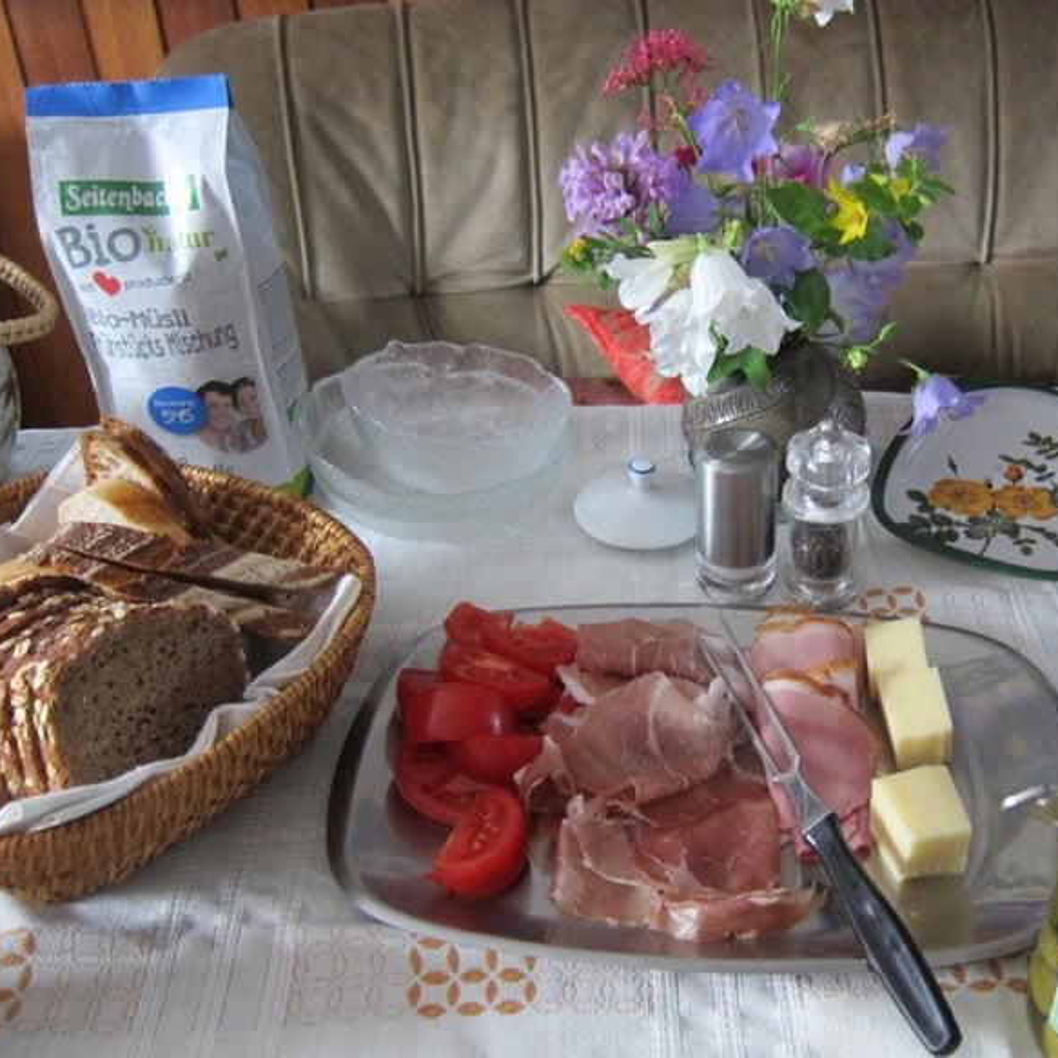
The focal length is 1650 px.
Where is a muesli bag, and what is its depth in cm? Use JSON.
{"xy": [171, 267], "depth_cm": 99.2}
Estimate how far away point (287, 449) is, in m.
1.068
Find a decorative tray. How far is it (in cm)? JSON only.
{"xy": [931, 911], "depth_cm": 80.2}
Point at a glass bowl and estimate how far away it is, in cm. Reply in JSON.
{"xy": [398, 498], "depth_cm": 104.8}
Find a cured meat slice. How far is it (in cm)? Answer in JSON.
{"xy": [688, 901], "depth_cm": 78.8}
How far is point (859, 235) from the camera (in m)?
0.938
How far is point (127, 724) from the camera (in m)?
0.810
